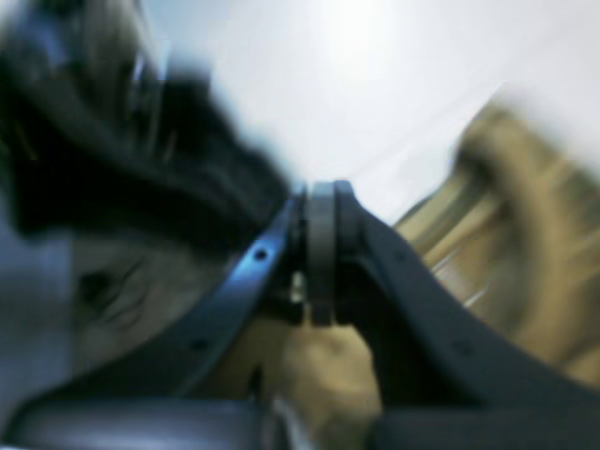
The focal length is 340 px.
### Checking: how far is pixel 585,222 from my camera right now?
About 182 millimetres.

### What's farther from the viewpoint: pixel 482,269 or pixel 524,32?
Pixel 524,32.

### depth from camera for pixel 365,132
About 269 millimetres.

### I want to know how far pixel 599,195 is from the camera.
About 185 millimetres.

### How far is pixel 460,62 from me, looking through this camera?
About 256 millimetres.

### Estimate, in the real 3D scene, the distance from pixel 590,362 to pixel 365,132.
About 204 millimetres.

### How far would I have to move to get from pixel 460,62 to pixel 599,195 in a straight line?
About 139 millimetres.

